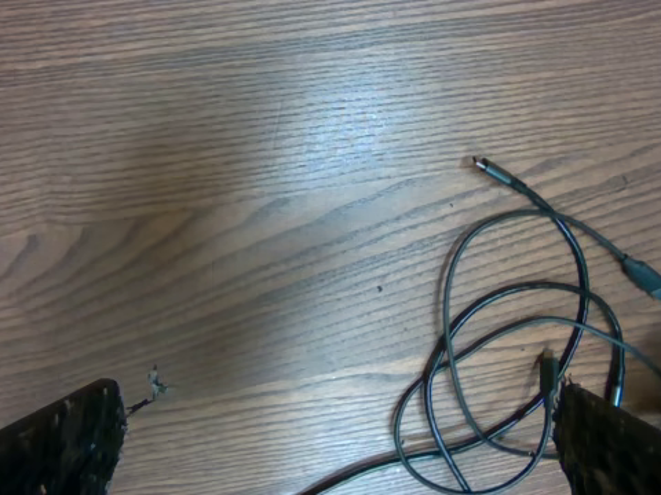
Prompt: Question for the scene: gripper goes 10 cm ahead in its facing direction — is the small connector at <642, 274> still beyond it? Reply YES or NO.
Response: YES

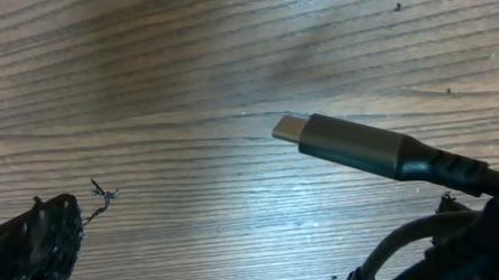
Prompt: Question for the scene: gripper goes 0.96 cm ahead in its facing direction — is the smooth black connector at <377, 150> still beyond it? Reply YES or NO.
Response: YES

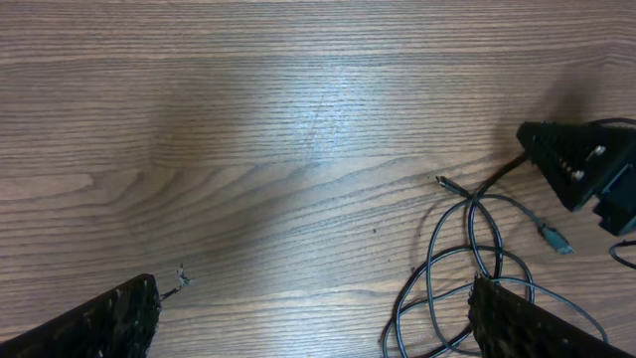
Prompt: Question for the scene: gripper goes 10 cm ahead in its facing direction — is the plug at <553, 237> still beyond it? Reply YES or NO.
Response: YES

